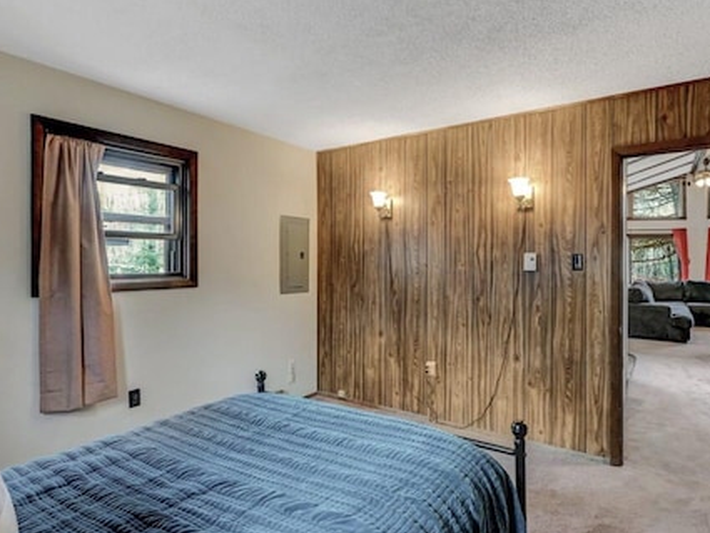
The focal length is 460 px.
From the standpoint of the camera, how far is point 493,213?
139 inches

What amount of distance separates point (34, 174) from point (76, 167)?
0.68ft

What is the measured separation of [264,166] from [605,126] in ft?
8.76

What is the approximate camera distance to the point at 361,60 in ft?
8.36

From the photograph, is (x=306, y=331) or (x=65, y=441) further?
(x=306, y=331)

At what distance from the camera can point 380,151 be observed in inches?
163

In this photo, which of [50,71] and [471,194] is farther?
[471,194]

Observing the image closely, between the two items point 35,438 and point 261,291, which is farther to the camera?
point 261,291

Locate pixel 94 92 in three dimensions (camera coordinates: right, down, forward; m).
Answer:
(-1.59, -1.07, 2.90)

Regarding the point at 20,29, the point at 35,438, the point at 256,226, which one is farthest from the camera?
the point at 256,226

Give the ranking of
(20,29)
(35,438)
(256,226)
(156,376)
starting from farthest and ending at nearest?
(256,226), (156,376), (35,438), (20,29)

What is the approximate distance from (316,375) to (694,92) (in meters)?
3.74

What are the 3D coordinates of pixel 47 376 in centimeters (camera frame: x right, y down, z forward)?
(-172, 61, 269)

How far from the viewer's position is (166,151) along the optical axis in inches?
128

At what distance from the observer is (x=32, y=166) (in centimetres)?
262

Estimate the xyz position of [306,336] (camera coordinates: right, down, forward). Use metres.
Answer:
(-0.45, 0.67, 4.49)

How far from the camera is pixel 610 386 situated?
304 centimetres

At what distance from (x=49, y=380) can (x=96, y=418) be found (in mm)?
399

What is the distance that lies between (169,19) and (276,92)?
0.95 meters

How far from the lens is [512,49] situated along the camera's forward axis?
93.3 inches

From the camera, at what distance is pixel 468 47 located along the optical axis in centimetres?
236

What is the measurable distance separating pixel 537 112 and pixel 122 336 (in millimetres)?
3249

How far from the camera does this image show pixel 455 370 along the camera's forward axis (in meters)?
3.74
